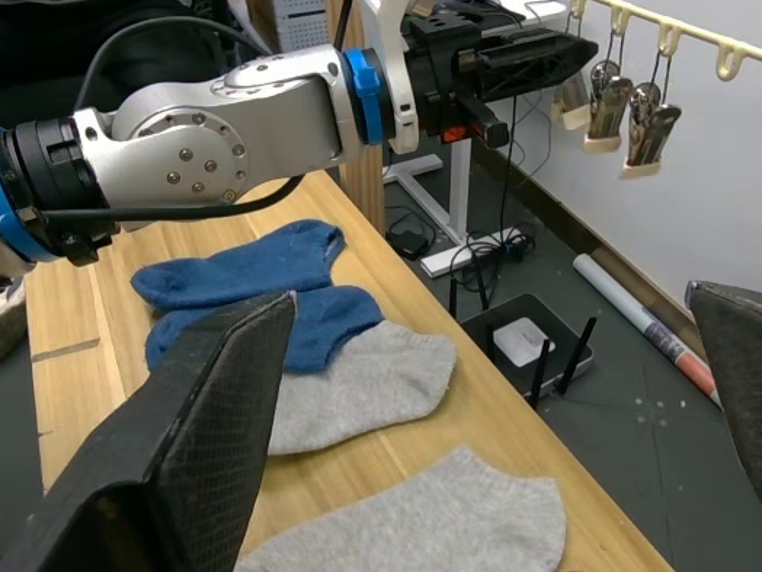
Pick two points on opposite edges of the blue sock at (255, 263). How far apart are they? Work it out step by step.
Physical span ≈ 17.7 cm
Opposite edges: (133, 285), (342, 248)
Span in pixels = √((342 − 133)² + (285 − 248)²) = 212 px
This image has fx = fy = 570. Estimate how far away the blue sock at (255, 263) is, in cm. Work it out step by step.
Distance = focal length × physical span ÷ span in pixels = 570 × 17.7 ÷ 212 = 47.6 cm
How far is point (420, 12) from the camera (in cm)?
28.9
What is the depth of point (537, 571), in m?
0.31
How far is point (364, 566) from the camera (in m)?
0.31
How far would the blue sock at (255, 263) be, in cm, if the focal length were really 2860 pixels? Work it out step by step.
Distance = focal length × physical span ÷ span in pixels = 2860 × 17.7 ÷ 212 = 238.8 cm
